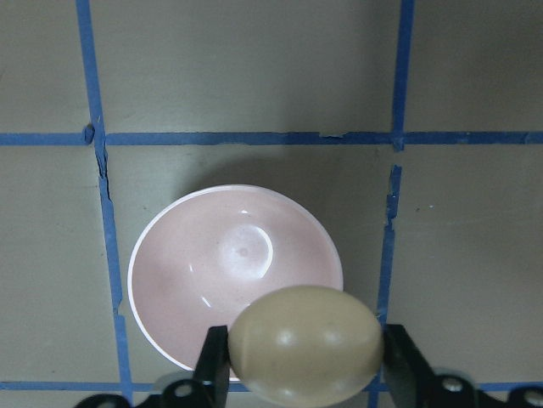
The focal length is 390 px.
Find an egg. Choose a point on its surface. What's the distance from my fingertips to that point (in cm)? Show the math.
Where the fingertips would meet: pixel (304, 346), depth ≈ 16.0 cm
Egg: pixel (306, 343), depth ≈ 13.1 cm
Ahead = object depth - fingertip depth = 13.1 - 16.0 = -2.9 cm
Right of the fingertips ≈ -0.1 cm
Down from the fingertips ≈ -1.1 cm
Distance = sqrt(ahead^2 + right^2 + down^2) = sqrt((-2.9)^2 + (-0.1)^2 + (-1.1)^2) = 3.1 cm
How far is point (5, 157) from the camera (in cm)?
31.9
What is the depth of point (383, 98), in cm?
30.6
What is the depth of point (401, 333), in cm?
14.4
